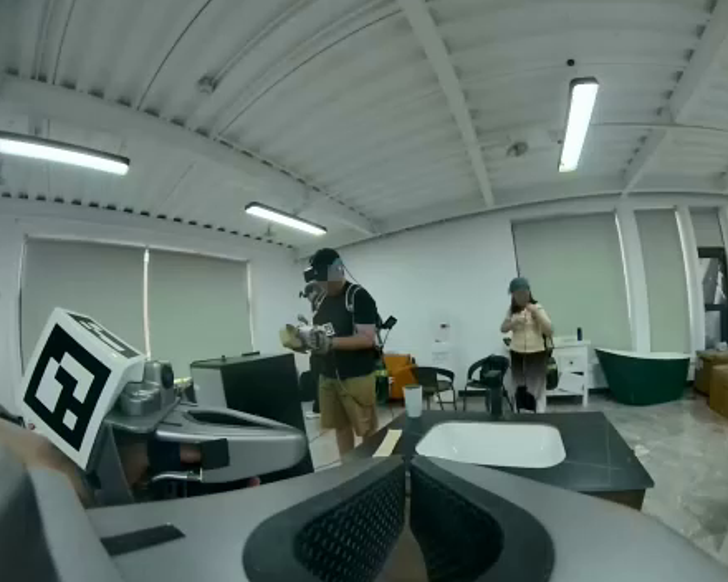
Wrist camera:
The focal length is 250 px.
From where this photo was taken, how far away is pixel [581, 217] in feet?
Around 9.0ft
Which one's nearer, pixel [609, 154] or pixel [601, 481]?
Pixel [601, 481]
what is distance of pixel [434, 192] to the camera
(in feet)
Around 10.6ft
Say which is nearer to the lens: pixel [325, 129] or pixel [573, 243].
Pixel [325, 129]
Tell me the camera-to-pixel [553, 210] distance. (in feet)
Around 9.4ft
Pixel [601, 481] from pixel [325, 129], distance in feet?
Around 9.1ft
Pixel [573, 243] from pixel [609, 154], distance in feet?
Around 4.3ft
